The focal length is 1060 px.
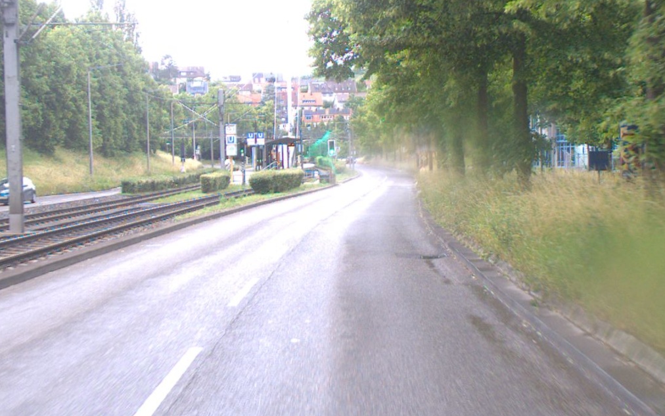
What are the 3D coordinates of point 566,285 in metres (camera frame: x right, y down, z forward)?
(2.40, 0.75, 10.87)

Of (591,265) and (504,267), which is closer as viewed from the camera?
(591,265)

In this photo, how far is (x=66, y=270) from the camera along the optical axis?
16388mm

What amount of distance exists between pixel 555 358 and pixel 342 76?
75.6 ft

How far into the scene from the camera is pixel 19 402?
23.5ft

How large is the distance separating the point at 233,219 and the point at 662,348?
80.7ft

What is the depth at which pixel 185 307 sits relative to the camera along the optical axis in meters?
12.0

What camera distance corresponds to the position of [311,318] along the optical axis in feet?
37.3

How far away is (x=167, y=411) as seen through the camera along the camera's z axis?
6937mm

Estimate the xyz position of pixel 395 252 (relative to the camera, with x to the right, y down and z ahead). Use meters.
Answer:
(1.20, 0.79, 20.02)

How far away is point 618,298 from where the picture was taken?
922 cm

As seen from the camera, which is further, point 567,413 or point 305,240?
point 305,240

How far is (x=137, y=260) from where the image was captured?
18155mm

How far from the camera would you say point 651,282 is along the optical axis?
8.91 metres

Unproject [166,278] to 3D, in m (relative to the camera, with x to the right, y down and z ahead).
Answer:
(-2.35, 0.96, 15.12)

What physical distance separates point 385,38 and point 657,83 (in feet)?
34.6

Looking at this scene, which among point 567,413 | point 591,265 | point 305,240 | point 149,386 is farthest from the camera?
point 305,240

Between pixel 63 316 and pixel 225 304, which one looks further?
pixel 225 304

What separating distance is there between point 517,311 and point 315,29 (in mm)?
20043

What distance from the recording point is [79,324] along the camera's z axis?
1066 centimetres

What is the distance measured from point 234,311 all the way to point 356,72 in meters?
20.5

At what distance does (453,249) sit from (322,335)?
1094 centimetres

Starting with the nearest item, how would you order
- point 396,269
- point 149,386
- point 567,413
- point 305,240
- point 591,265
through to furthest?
point 567,413 → point 149,386 → point 591,265 → point 396,269 → point 305,240
